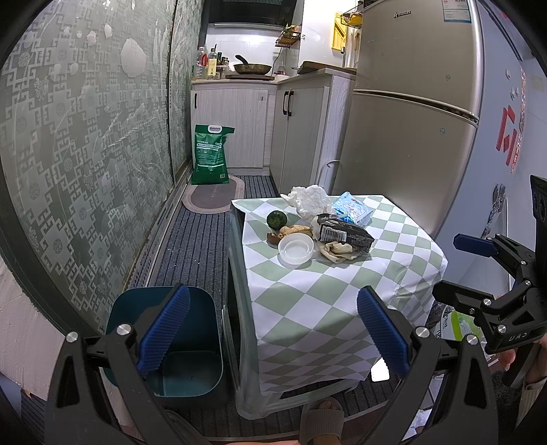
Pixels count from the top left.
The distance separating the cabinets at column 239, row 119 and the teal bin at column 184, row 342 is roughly 133.9 cm.
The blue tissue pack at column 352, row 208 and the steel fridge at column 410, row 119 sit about 22.5 cm from each other.
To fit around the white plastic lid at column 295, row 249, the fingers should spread 4.1 cm.
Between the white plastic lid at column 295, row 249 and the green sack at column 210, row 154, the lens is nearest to the white plastic lid.
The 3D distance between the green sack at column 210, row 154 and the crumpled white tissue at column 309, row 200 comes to 120.5 cm.
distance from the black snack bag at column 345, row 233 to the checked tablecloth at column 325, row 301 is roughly 8.3 cm
